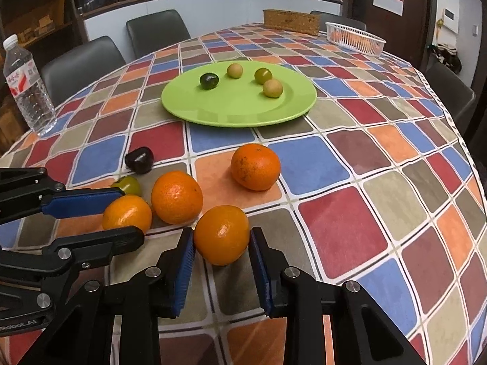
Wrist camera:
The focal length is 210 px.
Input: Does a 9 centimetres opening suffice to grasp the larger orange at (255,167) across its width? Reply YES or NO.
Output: YES.
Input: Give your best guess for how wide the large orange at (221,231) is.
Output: 3.3 centimetres
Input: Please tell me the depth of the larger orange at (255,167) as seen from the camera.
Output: About 15.3 centimetres.
